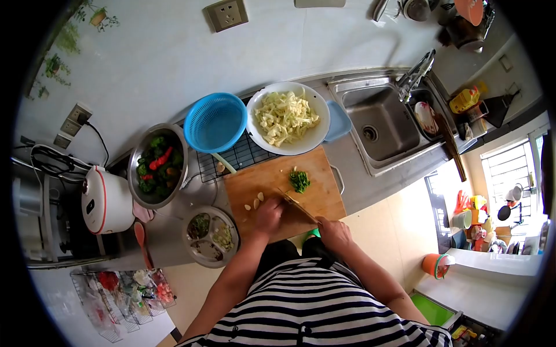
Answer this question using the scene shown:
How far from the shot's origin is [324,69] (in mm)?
608

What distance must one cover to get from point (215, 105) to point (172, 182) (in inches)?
12.28

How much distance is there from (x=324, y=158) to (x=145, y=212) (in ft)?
2.405

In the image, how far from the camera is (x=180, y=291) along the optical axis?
129.1 centimetres

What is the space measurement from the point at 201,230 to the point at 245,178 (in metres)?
0.245

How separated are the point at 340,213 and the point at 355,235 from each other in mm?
922

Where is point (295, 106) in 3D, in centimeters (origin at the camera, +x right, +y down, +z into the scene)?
(3.8, -21.2, 52.0)

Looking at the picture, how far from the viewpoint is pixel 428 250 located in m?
1.457

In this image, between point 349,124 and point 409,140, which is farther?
point 409,140

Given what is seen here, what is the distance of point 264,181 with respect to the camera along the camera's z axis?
0.567 m

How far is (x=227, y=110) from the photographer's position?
0.614 metres

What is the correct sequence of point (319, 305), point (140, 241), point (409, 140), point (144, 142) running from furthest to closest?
point (409, 140) → point (140, 241) → point (144, 142) → point (319, 305)

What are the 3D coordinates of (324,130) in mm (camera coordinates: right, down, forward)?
(132, -143, 552)

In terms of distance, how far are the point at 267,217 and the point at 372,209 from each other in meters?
1.167

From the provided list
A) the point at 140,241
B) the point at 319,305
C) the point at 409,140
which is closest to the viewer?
the point at 319,305

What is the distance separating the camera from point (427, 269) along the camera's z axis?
42.33 inches

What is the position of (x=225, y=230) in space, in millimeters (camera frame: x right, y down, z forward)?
(-194, 190, 559)

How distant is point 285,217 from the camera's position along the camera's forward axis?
54.4cm

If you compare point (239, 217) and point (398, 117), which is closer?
point (239, 217)

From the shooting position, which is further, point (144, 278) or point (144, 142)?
point (144, 278)

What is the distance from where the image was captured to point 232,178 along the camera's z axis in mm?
579

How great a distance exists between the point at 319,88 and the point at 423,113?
69.5 cm

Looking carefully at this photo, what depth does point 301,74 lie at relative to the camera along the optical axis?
1.957 ft
